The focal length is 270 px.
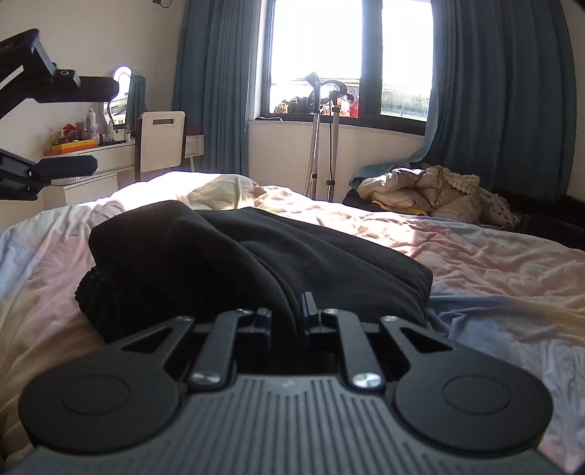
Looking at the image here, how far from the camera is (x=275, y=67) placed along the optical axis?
1860 millimetres

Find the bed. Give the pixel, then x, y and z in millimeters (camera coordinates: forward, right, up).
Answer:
(493, 263), at (443, 429, -57)

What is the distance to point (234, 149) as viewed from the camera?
6.242ft

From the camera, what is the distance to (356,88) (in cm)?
171.0

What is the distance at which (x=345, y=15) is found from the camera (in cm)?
150.8

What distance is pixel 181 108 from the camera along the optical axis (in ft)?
6.390

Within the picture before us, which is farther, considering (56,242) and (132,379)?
(56,242)

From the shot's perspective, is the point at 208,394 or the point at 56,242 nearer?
the point at 208,394

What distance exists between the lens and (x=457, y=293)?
0.338 m

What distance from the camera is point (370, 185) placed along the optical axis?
1263 mm

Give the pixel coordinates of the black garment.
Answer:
(256, 255)

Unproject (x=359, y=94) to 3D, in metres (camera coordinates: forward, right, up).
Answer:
(1.676, 0.508, 0.982)

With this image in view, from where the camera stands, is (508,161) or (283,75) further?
(283,75)

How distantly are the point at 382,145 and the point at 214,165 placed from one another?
1.236m

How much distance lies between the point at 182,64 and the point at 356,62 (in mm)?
1372

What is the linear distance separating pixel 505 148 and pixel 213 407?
194.2cm

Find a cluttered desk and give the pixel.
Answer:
[106, 153]

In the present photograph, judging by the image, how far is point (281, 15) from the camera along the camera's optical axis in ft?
5.458

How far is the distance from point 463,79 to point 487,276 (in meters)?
1.468

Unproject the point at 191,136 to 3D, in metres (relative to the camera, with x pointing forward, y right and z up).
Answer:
(1.748, -0.663, 0.693)
